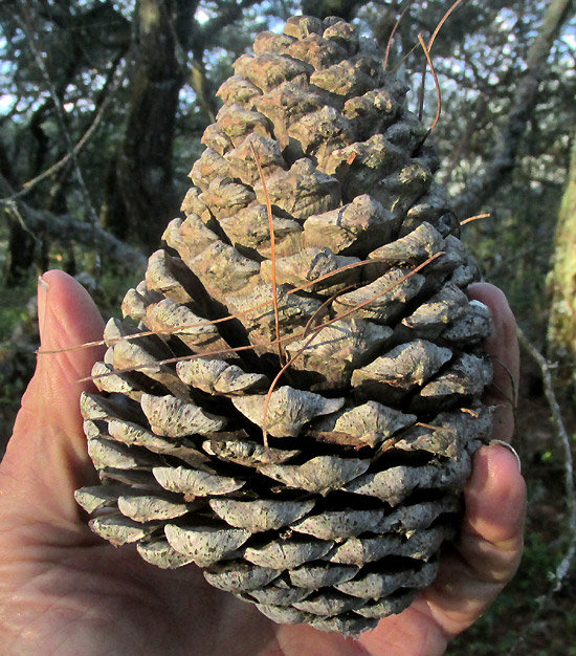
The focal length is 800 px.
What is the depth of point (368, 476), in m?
0.219
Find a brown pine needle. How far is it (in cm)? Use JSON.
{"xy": [208, 321], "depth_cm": 22.5}
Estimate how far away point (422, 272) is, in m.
0.233
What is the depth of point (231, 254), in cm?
22.6
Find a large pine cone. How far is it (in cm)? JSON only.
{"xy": [349, 377], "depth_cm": 22.4}
